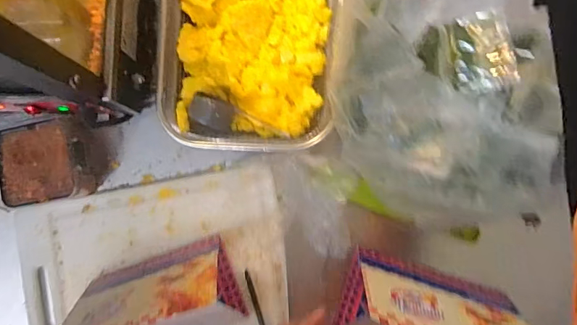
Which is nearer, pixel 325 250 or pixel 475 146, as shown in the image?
pixel 475 146

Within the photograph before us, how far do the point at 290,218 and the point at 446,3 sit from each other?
1.008 feet

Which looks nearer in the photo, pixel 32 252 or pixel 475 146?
pixel 475 146

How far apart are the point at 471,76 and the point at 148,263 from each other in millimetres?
428

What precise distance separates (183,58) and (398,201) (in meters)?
0.30

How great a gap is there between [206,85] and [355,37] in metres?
0.19

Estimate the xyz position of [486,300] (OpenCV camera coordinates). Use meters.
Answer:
(0.213, 0.152, 0.514)

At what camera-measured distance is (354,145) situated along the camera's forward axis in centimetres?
48.1

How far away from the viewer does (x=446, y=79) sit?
504 millimetres

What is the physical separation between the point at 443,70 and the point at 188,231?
35.2 cm

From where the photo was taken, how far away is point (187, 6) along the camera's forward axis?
520 millimetres

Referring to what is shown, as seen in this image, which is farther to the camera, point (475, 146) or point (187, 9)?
point (187, 9)

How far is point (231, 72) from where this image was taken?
0.53 m

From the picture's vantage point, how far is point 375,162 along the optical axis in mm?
477

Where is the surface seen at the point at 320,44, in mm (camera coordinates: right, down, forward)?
(34, -141, 530)

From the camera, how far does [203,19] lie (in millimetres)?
527

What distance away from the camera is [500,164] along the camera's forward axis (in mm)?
466

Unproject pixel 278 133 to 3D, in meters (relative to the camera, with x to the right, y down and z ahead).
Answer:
(-0.015, -0.035, 0.529)

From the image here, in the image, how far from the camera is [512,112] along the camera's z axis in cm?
48.5

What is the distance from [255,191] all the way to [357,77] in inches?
7.40

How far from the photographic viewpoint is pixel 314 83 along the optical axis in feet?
1.75
